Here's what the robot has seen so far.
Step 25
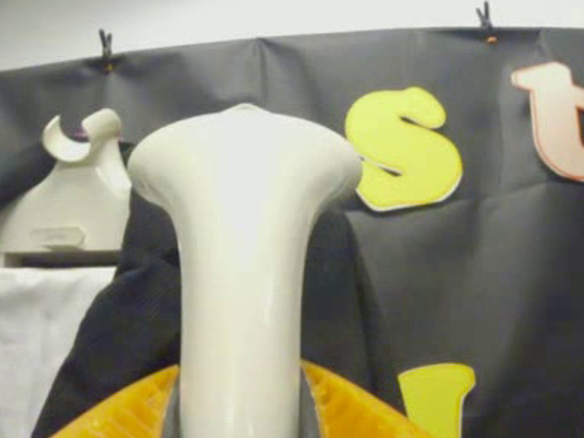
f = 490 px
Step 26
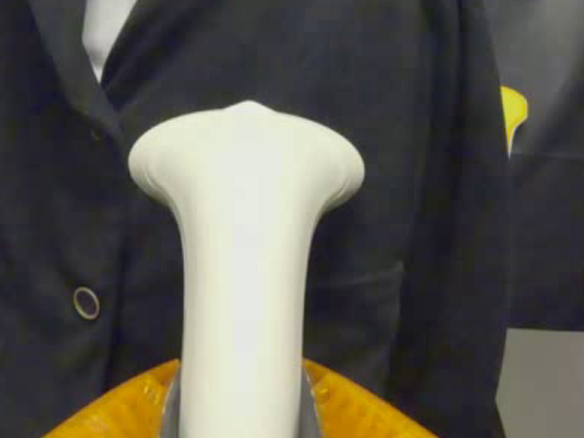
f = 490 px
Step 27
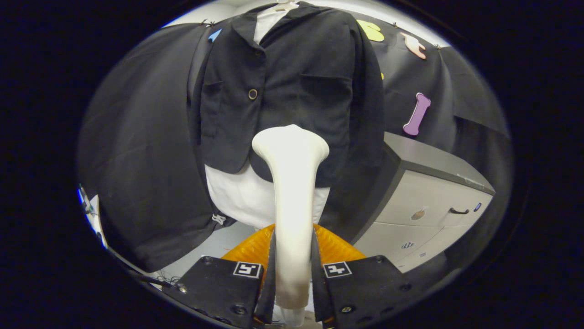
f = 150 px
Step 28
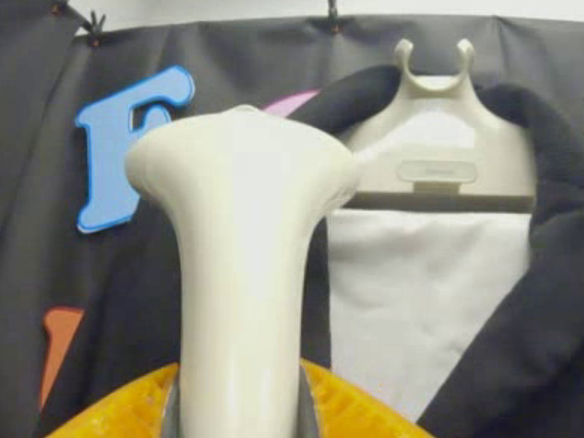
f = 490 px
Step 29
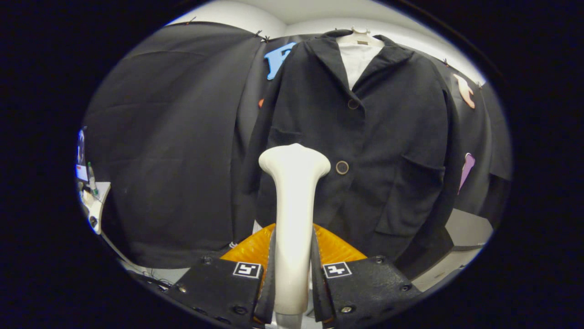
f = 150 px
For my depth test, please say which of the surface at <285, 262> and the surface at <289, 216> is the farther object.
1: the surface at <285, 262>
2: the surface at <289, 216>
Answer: 2
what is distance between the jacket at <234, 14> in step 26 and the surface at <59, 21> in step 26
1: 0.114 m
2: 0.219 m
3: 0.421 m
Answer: 1
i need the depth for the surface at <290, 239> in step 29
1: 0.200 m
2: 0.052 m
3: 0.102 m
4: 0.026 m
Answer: 3
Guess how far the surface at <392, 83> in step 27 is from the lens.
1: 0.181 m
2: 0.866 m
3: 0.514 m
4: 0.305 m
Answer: 3
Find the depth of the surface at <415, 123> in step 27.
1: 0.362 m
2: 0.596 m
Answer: 2
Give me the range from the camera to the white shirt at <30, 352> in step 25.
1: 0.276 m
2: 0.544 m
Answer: 1
